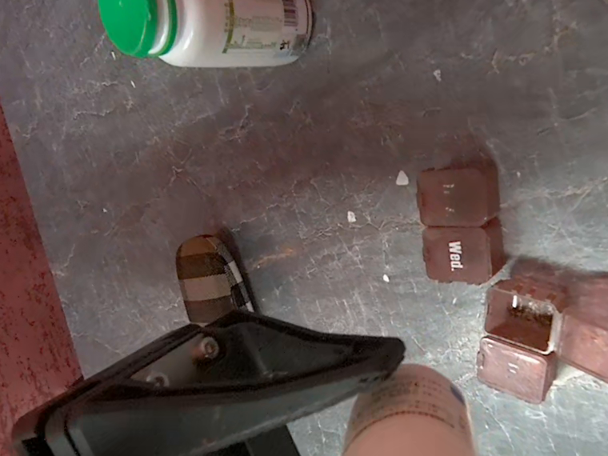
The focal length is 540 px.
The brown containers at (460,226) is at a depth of 27.4 centimeters.
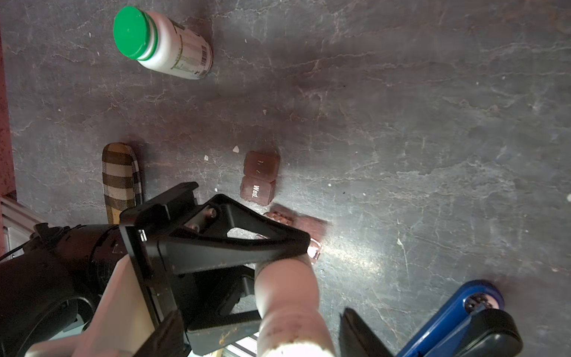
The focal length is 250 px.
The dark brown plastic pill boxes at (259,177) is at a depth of 29.9 centimeters.
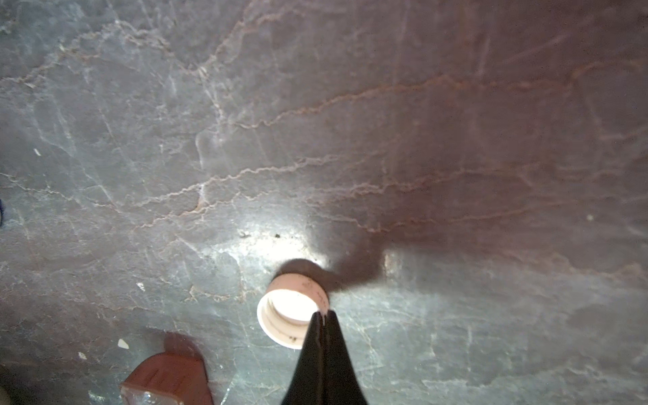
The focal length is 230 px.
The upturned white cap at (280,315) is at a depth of 11.1 centimeters.
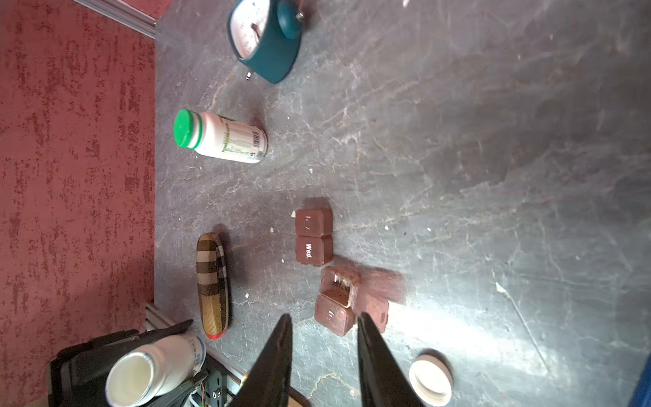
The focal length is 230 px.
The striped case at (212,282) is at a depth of 36.4 centimeters.
